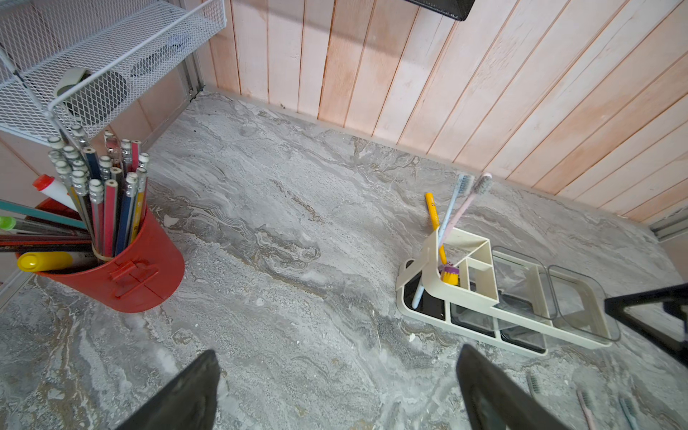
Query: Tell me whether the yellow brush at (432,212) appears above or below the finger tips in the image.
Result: Above
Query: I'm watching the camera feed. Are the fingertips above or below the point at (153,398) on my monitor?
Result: Above
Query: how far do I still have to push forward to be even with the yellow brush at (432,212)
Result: Approximately 33.7 cm
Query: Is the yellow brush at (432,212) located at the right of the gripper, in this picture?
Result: Yes
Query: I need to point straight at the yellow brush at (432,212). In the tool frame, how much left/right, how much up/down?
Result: Right 17.4 cm, down 10.0 cm
